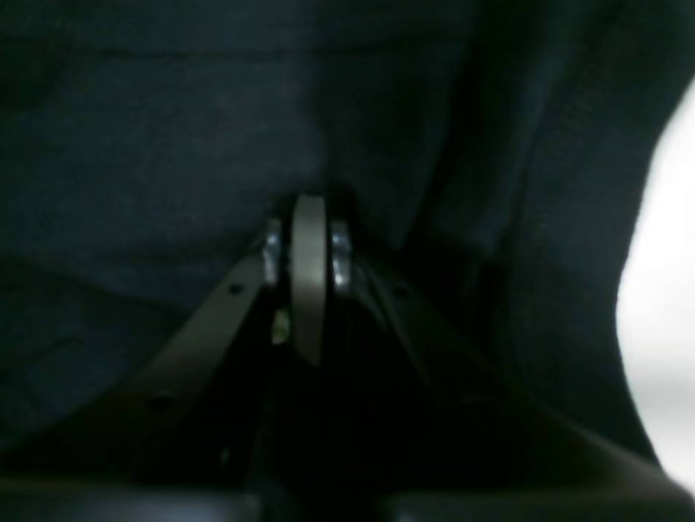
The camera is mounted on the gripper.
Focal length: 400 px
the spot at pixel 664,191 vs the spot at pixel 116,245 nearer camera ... The spot at pixel 664,191.
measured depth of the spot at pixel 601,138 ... 9.6 cm.
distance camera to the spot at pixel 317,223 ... 10.3 cm.
